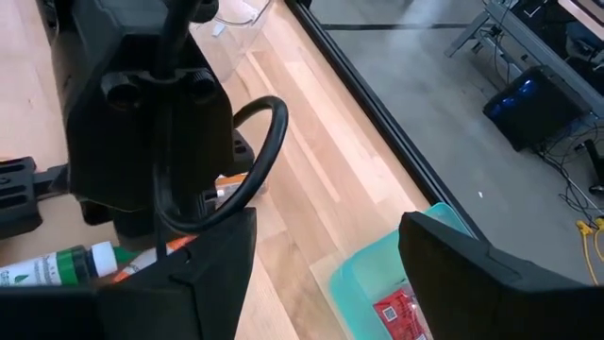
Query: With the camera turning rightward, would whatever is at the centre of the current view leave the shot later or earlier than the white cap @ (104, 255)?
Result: later
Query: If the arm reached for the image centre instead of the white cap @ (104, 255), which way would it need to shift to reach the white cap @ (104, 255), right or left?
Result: left
